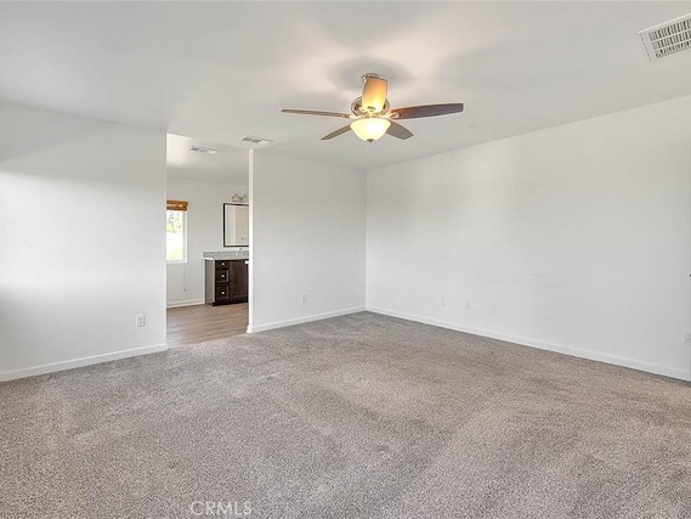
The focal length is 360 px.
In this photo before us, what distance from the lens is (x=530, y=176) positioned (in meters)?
4.19

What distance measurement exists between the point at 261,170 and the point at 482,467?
4348 millimetres

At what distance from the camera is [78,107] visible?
11.0ft

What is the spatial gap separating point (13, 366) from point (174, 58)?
3038mm

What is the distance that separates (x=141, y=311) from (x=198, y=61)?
272 cm

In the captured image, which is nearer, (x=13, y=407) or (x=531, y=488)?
(x=531, y=488)

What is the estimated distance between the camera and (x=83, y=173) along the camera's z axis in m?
3.63

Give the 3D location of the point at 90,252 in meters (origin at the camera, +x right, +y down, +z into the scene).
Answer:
(-2.54, -0.07, 3.69)

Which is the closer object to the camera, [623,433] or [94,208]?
[623,433]

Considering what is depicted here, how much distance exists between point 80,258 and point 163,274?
2.54 ft

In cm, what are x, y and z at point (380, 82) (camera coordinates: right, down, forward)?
(24, -119, 244)

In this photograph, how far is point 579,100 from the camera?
3163mm

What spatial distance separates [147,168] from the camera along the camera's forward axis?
4.00 m

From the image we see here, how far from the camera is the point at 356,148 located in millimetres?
4896

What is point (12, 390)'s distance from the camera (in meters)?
3.04

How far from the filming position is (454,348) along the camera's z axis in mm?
4167

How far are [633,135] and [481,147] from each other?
1.60 metres

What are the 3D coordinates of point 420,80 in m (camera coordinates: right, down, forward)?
(0.58, -1.37, 2.76)

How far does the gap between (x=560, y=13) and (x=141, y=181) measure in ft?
13.0

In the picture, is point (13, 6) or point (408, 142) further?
point (408, 142)

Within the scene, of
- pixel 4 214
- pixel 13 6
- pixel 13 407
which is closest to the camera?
pixel 13 6

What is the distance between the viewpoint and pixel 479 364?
362cm

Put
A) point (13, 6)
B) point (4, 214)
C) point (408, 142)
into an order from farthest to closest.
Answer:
point (408, 142)
point (4, 214)
point (13, 6)
